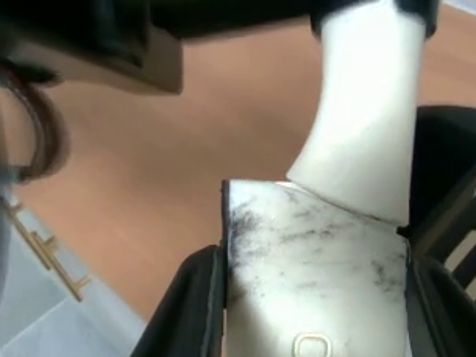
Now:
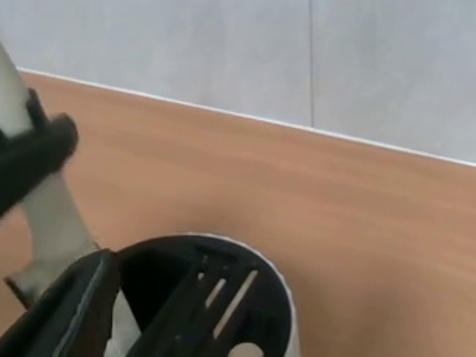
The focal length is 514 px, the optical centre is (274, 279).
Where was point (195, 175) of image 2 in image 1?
hidden
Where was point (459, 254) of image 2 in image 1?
out of view
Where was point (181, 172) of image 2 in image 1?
hidden
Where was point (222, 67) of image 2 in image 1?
out of view
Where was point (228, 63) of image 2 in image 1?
out of view
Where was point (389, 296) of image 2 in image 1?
out of view
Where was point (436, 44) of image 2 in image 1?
out of view
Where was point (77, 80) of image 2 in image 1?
out of view
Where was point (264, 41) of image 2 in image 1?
out of view
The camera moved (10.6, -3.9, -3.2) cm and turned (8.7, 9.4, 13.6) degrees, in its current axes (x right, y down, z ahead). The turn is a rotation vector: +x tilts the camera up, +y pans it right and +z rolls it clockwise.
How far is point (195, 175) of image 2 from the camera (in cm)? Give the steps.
Same point in image 1: hidden, so can't triangulate
Depth: about 73.1 cm
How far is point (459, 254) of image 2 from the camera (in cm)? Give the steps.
Same point in image 1: out of view, so can't triangulate
Depth: about 59.7 cm
